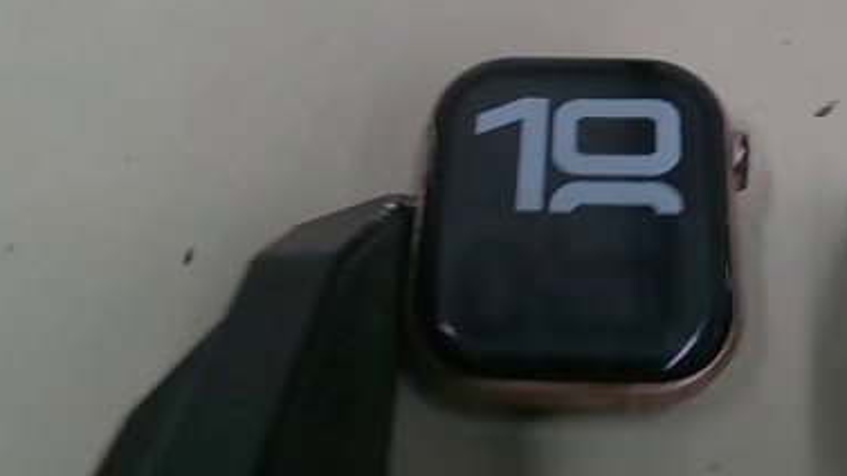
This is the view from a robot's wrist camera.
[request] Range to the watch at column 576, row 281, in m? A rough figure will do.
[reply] Roughly 0.09 metres from the viewpoint.
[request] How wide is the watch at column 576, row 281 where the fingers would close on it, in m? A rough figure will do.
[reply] I'd say 0.03 metres.
